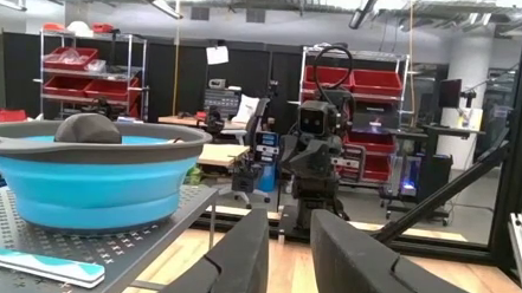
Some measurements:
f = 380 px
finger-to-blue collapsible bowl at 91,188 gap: 215 millimeters
